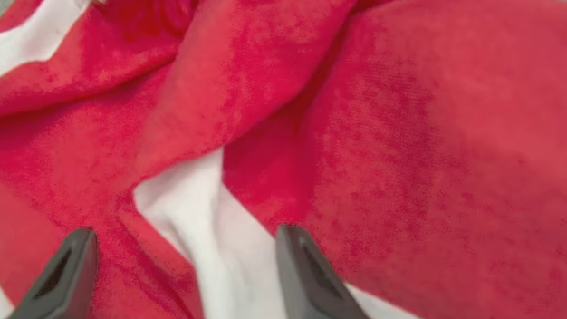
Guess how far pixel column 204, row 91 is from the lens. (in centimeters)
10
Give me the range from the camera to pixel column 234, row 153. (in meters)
0.12
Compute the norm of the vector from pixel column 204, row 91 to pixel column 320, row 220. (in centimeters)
4
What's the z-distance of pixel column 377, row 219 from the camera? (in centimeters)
10
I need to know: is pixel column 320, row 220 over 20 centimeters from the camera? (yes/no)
No.
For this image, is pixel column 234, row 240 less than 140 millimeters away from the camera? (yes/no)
Yes.
